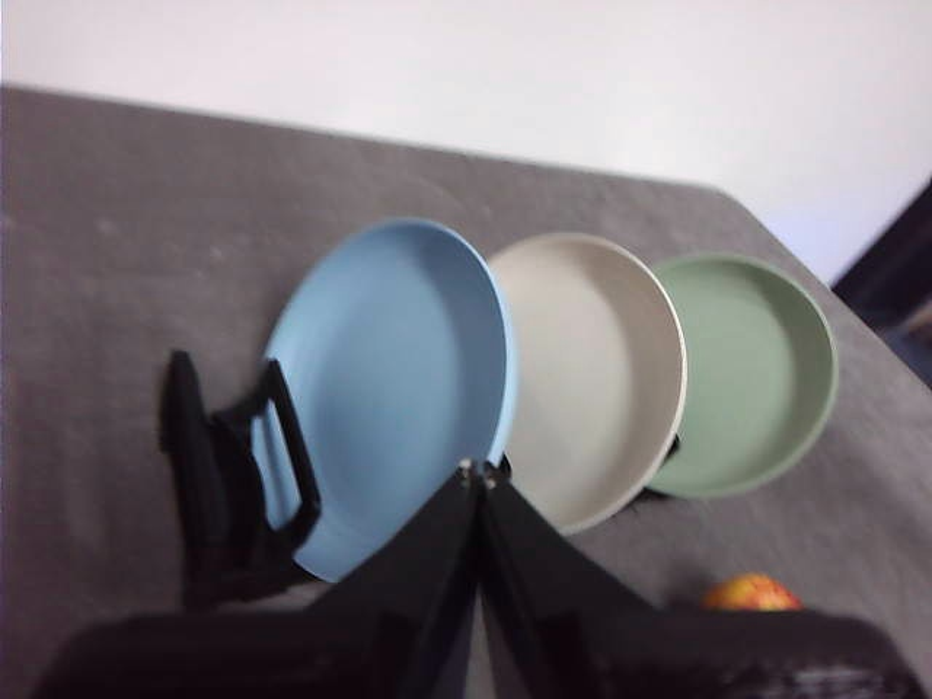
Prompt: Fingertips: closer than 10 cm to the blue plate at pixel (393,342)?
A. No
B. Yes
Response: A

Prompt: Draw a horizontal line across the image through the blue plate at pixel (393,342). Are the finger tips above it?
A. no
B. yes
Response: A

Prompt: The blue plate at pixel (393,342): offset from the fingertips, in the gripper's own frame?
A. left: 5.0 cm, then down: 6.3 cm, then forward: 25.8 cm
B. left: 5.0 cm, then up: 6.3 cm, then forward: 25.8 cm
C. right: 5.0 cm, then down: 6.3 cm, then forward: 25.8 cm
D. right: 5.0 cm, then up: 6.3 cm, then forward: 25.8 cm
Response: A

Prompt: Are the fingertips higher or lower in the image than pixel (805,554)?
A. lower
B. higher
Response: B

